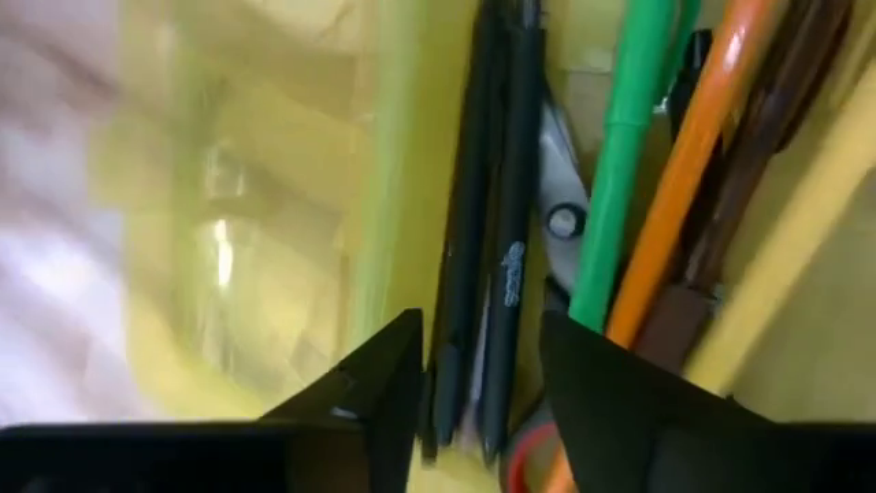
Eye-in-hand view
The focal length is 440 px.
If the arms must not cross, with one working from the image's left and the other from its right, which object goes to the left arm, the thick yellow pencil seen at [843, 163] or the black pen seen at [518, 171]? the black pen
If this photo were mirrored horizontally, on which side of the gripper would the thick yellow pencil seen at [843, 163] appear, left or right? left
